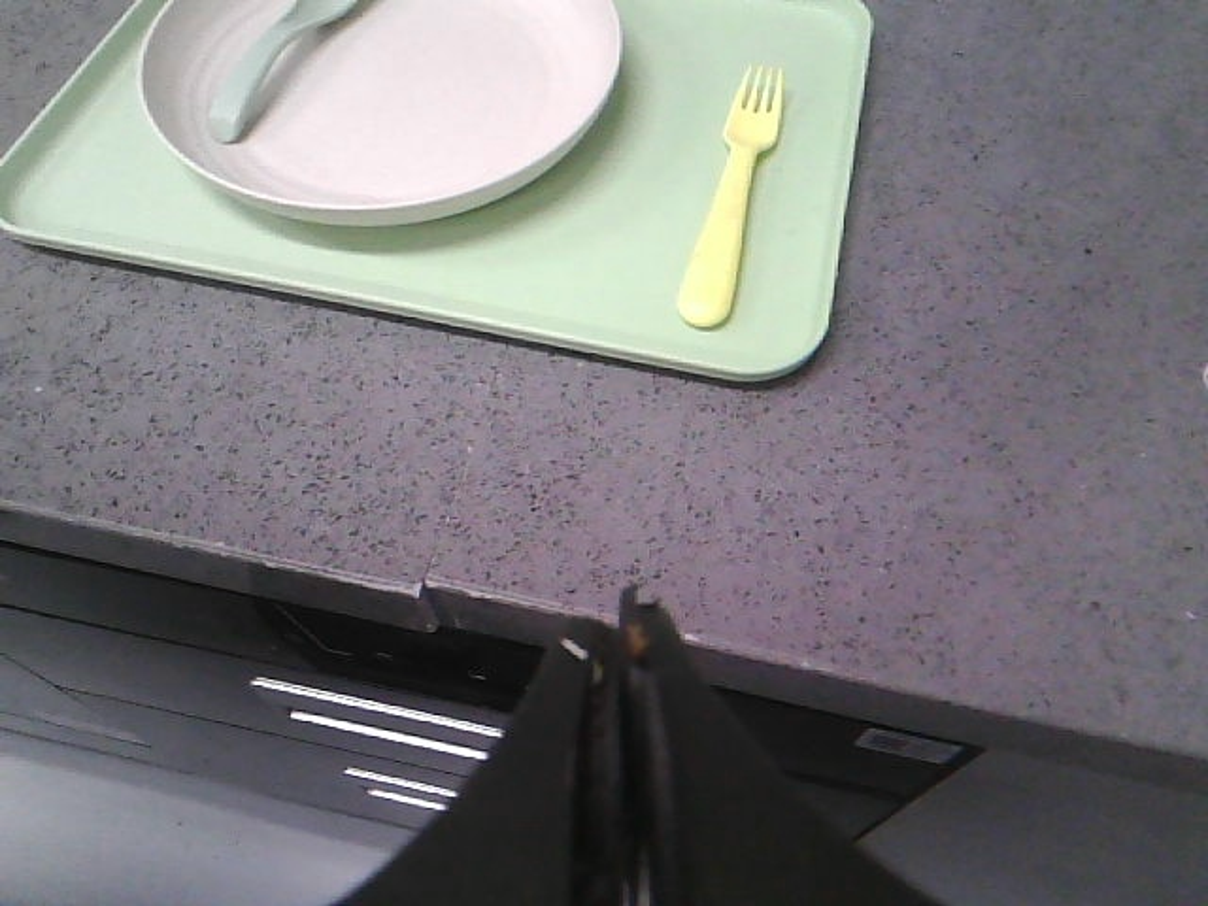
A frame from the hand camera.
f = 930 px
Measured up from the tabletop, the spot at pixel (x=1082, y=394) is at 0.0 centimetres.
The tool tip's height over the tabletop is 18.9 centimetres.
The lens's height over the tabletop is 30.5 centimetres.
